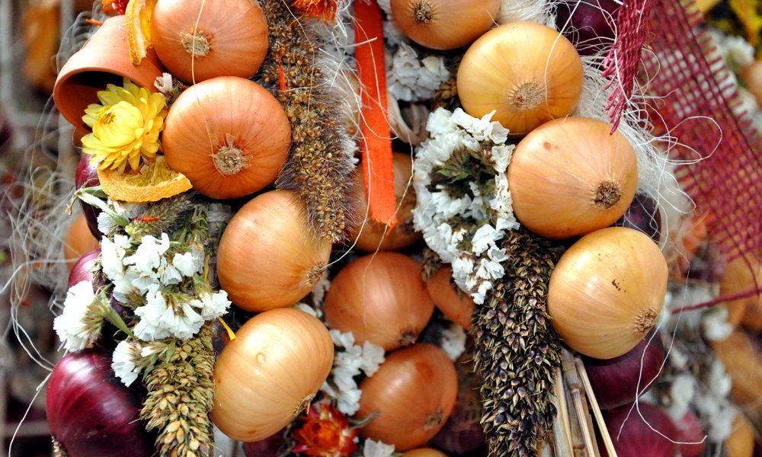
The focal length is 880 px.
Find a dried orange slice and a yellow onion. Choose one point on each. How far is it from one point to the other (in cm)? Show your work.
Dried orange slice: pixel (144, 183), depth: about 41.8 cm
Yellow onion: pixel (607, 291), depth: about 39.9 cm
Gap in the image plane: about 22.0 cm
Depth gap = 41.8 - 39.9 = 1.9 cm
Distance = sqrt(gap in the image plane^2 + depth gap^2) = sqrt(22.0^2 + 1.9^2) = 22.1 cm
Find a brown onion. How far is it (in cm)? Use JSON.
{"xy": [270, 254], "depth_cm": 41.7}
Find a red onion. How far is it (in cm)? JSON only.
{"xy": [625, 373], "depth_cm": 43.3}
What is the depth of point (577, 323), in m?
0.406
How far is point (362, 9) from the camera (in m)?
0.476
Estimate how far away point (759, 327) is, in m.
0.527
